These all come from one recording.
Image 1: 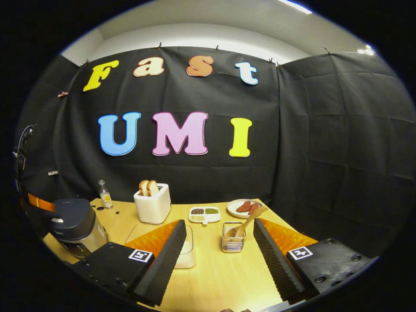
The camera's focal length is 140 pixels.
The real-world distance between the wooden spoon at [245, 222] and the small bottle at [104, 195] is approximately 29.8 in.
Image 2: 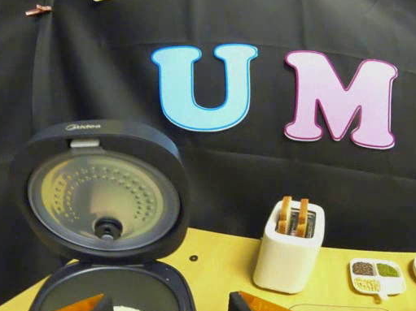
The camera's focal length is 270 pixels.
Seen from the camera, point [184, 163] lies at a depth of 33.1 in.
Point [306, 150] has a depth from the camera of 29.4 in.
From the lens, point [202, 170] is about 32.7 in away.
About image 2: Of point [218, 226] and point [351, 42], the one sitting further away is point [218, 226].
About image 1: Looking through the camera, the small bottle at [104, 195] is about 23.8 in away.
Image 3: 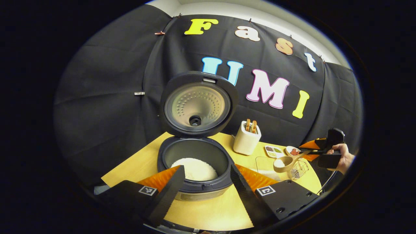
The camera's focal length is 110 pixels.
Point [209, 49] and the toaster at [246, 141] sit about 33.5 in from each other.
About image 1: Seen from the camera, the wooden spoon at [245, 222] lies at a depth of 15.0 in.
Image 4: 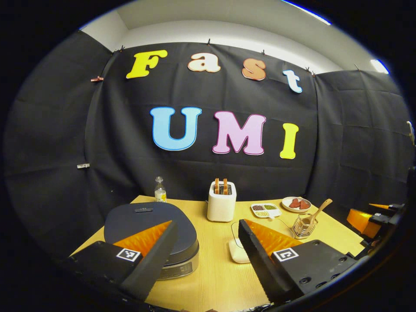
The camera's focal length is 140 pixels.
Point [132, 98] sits 31.1 in from the camera.
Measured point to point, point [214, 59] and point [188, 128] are 25.5 in apart.
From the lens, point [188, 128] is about 33.6 in away.
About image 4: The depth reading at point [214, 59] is 31.3 in.
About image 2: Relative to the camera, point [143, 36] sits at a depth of 31.2 in.
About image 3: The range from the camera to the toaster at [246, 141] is 21.2 in.
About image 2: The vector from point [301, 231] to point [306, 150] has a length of 13.3 in.
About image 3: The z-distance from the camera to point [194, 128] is 14.5 in.
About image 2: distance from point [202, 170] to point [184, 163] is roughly 2.6 in
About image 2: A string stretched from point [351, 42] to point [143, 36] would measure 26.6 in.
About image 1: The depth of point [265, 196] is 42.2 in.
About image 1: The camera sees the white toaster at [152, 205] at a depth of 21.1 in.
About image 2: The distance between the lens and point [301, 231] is 19.4 in.
